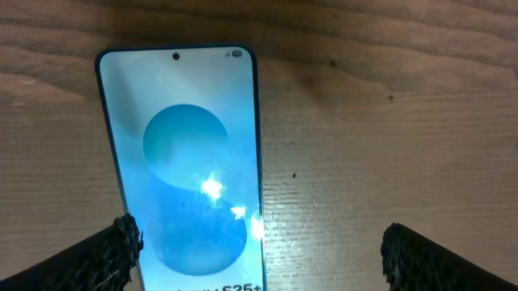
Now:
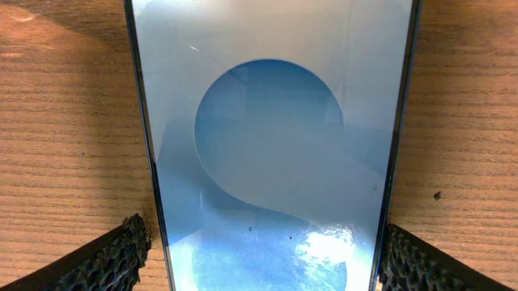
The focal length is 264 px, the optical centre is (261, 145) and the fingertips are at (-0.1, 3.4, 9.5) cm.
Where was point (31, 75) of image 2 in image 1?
[31, 116]
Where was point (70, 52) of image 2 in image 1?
[58, 101]
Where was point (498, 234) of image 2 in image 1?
[332, 196]
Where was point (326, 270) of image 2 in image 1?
[233, 227]
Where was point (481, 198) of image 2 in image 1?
[318, 175]
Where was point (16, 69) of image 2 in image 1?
[21, 112]
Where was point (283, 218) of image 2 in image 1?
[202, 196]
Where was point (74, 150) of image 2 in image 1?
[59, 164]
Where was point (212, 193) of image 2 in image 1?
[158, 183]
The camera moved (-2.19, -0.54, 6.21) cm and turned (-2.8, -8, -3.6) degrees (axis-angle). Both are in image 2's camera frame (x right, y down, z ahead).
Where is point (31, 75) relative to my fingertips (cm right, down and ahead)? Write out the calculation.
Match in image 1: (31, 116)
Lens distortion: small
Corrected for the turn = (31, 116) rotated by (2.8, 8, 3.6) degrees = (90, 94)
Shift in x = 90 - 31 = 59 px
Pixels from centre = 90 - 261 = -171 px
Depth = (focal length * move right - pixels from centre * move ahead) / shift = (264 * (-2.19) - (-171) * 6.21) / 59 = (-578.16 - (-1061.91)) / 59 = 483.75 / 59 = 8.2 cm
Right of the camera = (x - centre x) * depth / focal length = (31 - 261) * 8.2 / 264 = -7.1 cm
Down from the camera = (y - centre y) * depth / focal length = (75 - 145) * 8.2 / 264 = -2.2 cm
From the fingertips = (right, down, depth) - fingertips = (-7.1, -2.2, 8.2) - (-0.1, 3.4, 9.5) = (-7.0, -5.6, -1.3) cm
Between the fingers? no
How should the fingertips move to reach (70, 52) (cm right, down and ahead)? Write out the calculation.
Match in image 1: (58, 101)
Lens distortion: small
Corrected for the turn = (58, 101) rotated by (2.8, 8, 3.6) degrees = (113, 82)
Shift in x = 113 - 70 = 43 px
Pixels from centre = 113 - 261 = -148 px
Depth = (focal length * move right - pixels from centre * move ahead) / shift = (264 * (-2.19) - (-148) * 6.21) / 43 = (-578.16 - (-919.08)) / 43 = 340.92 / 43 = 7.9 cm
Right of the camera = (x - centre x) * depth / focal length = (70 - 261) * 7.9 / 264 = -5.7 cm
Down from the camera = (y - centre y) * depth / focal length = (52 - 145) * 7.9 / 264 = -2.8 cm
From the fingertips = (right, down, depth) - fingertips = (-5.7, -2.8, 7.9) - (-0.1, 3.4, 9.5) = (-5.6, -6.2, -1.6) cm
Between the fingers? no
